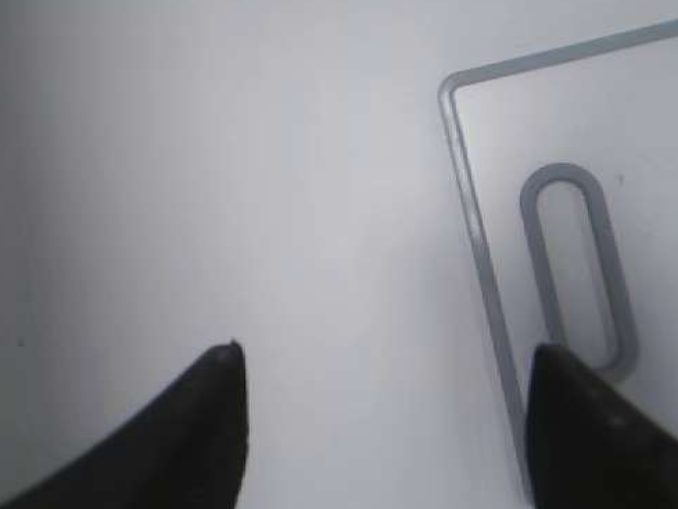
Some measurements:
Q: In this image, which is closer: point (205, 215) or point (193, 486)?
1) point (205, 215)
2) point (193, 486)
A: 2) point (193, 486)
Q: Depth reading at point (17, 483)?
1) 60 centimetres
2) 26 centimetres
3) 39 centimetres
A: 3) 39 centimetres
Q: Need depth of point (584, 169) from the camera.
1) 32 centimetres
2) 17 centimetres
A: 1) 32 centimetres
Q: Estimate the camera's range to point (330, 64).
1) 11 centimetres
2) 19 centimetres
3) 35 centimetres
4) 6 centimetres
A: 3) 35 centimetres
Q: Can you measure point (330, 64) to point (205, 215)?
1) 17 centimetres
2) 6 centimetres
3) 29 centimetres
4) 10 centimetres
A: 4) 10 centimetres
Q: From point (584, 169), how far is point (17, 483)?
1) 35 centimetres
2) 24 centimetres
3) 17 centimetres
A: 1) 35 centimetres
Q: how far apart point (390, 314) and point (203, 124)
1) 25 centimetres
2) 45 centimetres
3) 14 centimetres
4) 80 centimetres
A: 3) 14 centimetres
